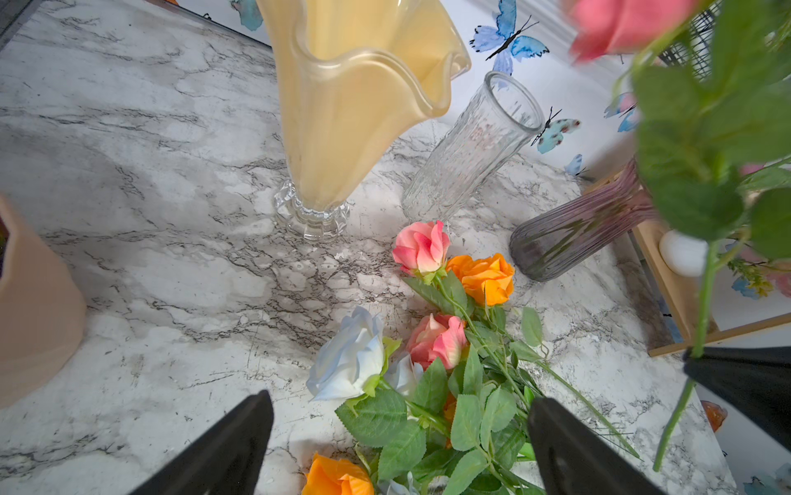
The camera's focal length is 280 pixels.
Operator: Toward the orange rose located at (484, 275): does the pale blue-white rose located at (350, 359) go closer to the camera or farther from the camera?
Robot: Farther.
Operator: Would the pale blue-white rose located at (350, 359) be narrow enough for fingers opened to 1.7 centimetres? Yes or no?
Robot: No.
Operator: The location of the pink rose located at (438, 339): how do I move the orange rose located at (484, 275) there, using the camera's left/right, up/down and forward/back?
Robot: 6.1 centimetres left, 5.5 centimetres down, 4.8 centimetres back.
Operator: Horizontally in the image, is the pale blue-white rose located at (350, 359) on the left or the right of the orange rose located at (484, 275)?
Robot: Left.
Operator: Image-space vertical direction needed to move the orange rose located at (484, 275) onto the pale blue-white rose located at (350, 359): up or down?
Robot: Down.
